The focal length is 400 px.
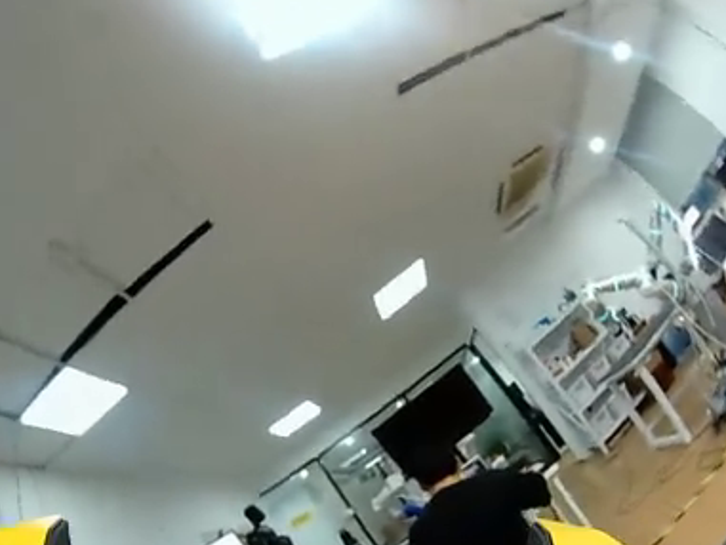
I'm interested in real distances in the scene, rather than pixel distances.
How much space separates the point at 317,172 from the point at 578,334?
3.46 meters

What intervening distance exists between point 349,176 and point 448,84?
897mm

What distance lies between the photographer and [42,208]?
1268 mm

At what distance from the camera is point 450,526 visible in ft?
3.68

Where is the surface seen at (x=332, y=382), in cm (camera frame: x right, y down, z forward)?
(-34.1, 124.9, 447.4)

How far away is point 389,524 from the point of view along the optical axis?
16.503 ft

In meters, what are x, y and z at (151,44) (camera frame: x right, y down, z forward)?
(-0.726, -0.910, 1.190)

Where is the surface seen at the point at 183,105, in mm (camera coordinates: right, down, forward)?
(-700, -731, 1461)

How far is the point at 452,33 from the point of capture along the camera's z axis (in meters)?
2.04

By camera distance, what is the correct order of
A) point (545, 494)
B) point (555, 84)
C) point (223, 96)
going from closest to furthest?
point (545, 494)
point (223, 96)
point (555, 84)

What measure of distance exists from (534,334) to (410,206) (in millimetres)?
2485

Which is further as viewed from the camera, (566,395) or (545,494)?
(566,395)

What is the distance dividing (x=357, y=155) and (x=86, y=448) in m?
2.99

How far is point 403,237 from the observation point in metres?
3.27

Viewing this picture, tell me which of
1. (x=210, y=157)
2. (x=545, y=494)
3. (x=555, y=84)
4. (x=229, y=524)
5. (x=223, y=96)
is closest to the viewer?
(x=545, y=494)

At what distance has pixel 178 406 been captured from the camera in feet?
9.53

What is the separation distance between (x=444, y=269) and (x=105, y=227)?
3.31 metres

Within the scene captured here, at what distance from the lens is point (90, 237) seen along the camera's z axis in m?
1.53

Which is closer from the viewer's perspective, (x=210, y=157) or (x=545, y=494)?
(x=545, y=494)

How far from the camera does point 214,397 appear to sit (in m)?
3.17

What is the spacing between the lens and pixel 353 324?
12.473ft

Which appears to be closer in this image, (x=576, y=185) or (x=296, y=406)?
(x=296, y=406)

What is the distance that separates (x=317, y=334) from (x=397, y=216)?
127.0 cm
